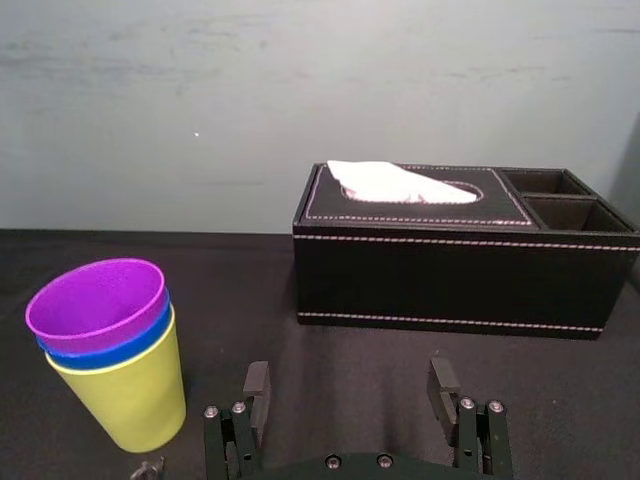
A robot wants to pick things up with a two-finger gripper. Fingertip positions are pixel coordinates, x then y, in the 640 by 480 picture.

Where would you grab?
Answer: [[24, 373], [190, 303]]

